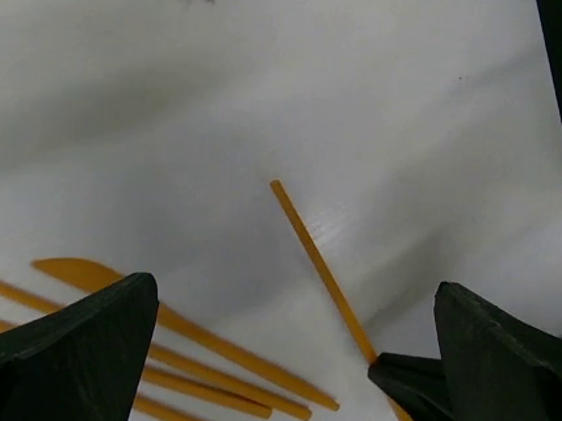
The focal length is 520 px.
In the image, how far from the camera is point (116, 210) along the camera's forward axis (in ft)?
0.771

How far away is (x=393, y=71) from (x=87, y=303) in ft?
0.746

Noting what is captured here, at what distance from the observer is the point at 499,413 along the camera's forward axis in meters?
0.093

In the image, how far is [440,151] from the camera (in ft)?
1.045

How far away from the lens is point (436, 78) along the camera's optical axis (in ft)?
1.010

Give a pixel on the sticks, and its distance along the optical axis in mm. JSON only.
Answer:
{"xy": [177, 363], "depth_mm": 260}

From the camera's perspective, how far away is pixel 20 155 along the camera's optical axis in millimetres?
214

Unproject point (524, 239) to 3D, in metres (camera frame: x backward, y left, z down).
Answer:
(-0.371, -0.181, 0.021)

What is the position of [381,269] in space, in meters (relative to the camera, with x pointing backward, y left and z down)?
(-0.312, -0.062, 0.036)

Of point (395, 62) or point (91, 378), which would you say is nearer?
point (91, 378)

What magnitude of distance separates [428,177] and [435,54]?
74 mm

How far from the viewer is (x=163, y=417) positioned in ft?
0.853

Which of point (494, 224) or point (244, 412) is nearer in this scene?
point (244, 412)

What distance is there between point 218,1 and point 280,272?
137mm

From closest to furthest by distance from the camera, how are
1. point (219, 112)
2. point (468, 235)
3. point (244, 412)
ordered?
point (219, 112) → point (244, 412) → point (468, 235)

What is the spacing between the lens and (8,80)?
20.9cm

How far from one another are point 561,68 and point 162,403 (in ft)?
1.086

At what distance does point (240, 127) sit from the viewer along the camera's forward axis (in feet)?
0.839
